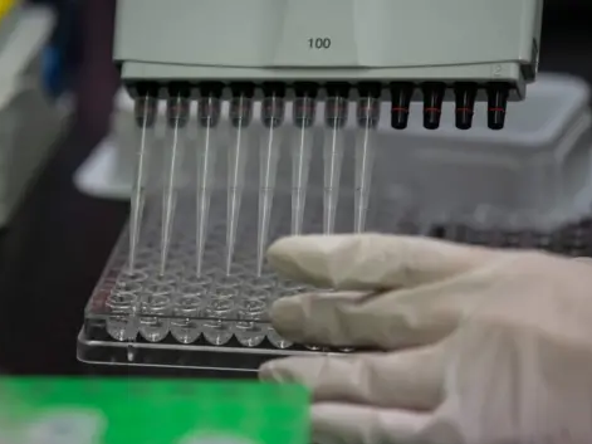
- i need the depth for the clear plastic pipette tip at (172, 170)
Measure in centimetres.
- About 54 centimetres.
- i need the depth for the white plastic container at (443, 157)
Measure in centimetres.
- About 63 centimetres.
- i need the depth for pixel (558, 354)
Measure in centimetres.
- About 46 centimetres.
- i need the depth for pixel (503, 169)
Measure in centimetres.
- About 63 centimetres.
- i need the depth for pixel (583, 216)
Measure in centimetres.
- About 62 centimetres.
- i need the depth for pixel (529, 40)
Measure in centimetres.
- About 51 centimetres.
